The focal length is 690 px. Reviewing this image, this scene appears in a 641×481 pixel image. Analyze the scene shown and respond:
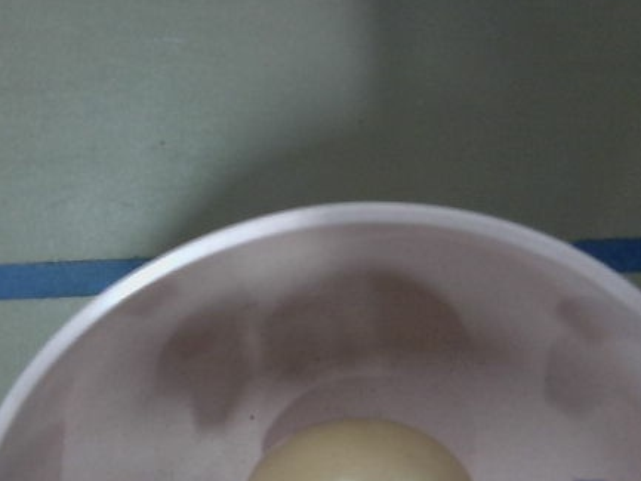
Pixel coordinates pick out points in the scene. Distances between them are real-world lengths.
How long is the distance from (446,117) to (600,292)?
0.074 m

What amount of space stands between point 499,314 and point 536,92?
60 mm

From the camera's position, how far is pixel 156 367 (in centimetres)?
16.9

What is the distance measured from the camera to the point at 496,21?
0.582ft

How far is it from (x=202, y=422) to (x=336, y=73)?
0.325ft

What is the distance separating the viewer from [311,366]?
0.187m

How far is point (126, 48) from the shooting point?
6.79 inches

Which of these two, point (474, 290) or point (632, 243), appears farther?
point (632, 243)

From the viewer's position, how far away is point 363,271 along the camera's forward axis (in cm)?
17.3

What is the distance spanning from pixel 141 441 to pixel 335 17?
11.9 cm

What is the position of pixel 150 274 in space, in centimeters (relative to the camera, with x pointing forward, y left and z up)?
(10.9, 2.7, -0.5)

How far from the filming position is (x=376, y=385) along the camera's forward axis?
7.41 inches

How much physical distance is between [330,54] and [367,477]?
0.105 meters

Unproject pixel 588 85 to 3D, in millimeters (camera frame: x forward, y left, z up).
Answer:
(182, -70, 40)

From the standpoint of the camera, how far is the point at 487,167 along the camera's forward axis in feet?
0.606

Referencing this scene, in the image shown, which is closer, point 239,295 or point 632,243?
point 239,295

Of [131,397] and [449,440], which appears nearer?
[131,397]

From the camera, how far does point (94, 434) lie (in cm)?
15.8

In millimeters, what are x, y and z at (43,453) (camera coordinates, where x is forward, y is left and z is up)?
(139, 57, -44)

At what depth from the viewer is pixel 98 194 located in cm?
17.9

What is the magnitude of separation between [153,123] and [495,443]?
0.406 ft
